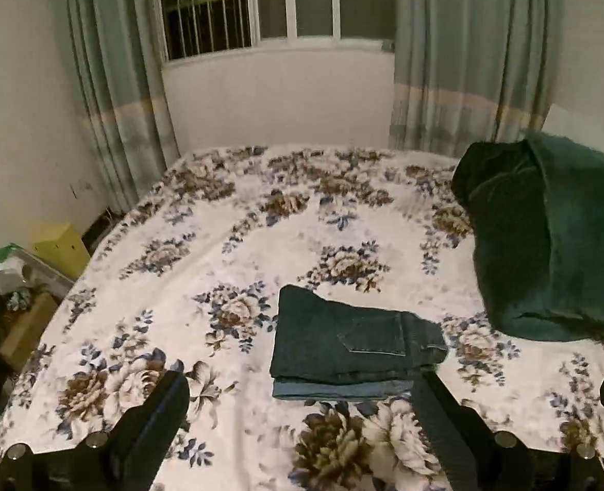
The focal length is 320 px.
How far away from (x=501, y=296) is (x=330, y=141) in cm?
117.7

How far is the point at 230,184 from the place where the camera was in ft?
3.69

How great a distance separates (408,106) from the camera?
4.193ft

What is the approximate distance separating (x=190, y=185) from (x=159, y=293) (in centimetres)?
58.7

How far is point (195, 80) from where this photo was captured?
4.643ft

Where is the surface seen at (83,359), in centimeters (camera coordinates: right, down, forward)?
(-52.2, 25.5, 56.7)

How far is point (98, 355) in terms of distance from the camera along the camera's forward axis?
578mm

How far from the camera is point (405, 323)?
0.53 metres

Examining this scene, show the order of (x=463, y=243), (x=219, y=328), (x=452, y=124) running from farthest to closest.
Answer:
1. (x=452, y=124)
2. (x=463, y=243)
3. (x=219, y=328)

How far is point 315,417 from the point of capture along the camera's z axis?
0.47 metres

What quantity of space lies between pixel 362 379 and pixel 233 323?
0.31 metres

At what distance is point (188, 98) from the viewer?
1483mm

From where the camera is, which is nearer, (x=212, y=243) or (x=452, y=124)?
(x=212, y=243)

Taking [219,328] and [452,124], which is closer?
[219,328]

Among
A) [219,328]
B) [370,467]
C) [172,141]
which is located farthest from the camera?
[172,141]

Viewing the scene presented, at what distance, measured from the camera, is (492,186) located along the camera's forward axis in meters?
0.74

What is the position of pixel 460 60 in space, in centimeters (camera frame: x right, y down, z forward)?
(71.2, -86.5, 109.8)

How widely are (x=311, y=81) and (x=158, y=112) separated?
0.82 m

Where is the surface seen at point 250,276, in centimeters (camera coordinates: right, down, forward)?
(-12.6, 7.6, 75.4)

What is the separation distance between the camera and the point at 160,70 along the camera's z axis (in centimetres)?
137.1

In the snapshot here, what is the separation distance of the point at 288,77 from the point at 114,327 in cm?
130.7

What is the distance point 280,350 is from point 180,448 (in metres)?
0.25

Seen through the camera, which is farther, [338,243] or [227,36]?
[227,36]
